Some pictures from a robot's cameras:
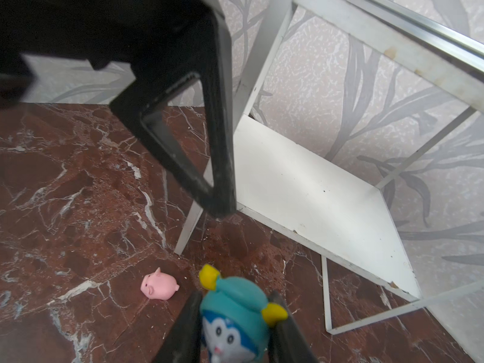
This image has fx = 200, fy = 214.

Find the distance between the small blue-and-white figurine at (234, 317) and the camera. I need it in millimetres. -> 73 mm
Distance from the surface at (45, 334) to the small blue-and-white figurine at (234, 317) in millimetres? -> 282 mm
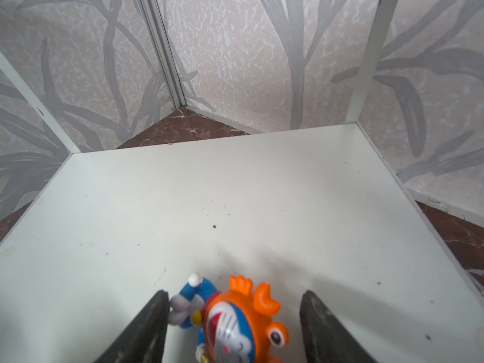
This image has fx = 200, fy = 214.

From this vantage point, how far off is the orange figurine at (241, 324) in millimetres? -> 75 mm
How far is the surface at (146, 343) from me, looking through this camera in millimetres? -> 69 mm
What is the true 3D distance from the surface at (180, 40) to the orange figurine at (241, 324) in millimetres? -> 597 mm
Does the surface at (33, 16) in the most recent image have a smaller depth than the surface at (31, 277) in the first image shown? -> no
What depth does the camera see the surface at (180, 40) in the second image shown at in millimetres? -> 509 mm
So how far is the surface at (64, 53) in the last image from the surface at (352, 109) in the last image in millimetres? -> 558 mm
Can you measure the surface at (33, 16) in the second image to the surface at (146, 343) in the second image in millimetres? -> 575 mm
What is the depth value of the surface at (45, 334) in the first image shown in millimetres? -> 214 mm
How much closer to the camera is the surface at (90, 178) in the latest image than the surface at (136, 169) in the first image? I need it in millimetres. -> 222 mm
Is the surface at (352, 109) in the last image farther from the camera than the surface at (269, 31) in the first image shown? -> yes
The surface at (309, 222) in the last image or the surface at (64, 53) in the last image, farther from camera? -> the surface at (64, 53) in the last image
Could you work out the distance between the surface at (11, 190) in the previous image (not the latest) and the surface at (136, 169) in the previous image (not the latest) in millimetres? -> 178 mm
